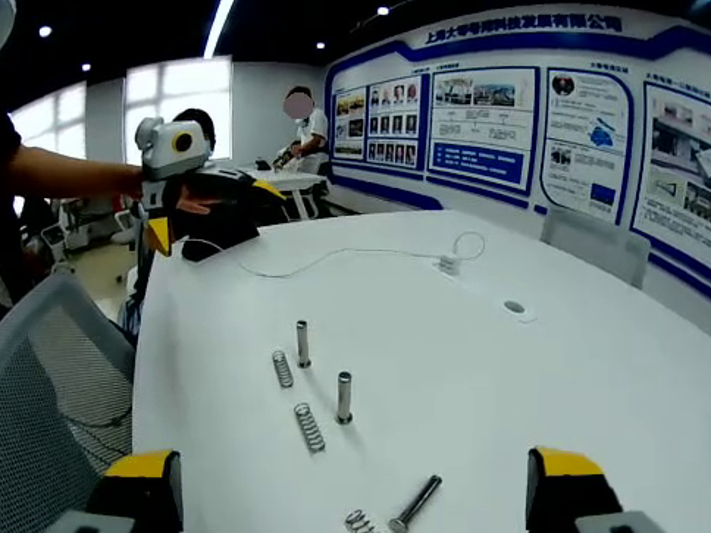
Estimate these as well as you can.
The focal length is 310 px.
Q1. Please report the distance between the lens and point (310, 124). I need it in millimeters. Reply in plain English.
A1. The range from the camera to point (310, 124) is 2638 mm.

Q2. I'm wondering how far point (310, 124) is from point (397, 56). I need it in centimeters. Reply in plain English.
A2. The distance of point (397, 56) from point (310, 124) is about 143.6 cm.

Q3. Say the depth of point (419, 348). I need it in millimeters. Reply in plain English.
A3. Seen from the camera, point (419, 348) lies at a depth of 384 mm.

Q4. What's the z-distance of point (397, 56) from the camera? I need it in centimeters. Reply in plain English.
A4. The depth of point (397, 56) is 293.8 cm.

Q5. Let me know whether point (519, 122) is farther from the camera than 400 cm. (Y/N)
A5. N

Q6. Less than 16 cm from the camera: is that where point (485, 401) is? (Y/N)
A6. N

